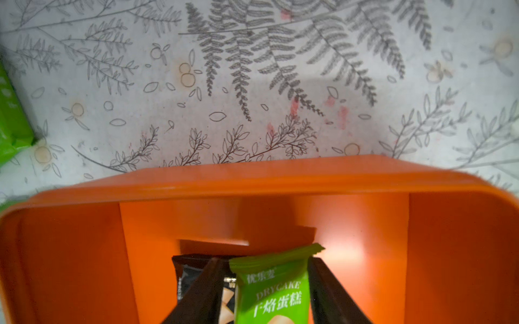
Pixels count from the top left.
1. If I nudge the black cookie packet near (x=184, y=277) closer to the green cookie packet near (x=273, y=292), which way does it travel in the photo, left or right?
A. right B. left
A
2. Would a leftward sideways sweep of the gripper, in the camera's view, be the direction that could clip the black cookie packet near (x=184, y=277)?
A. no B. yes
B
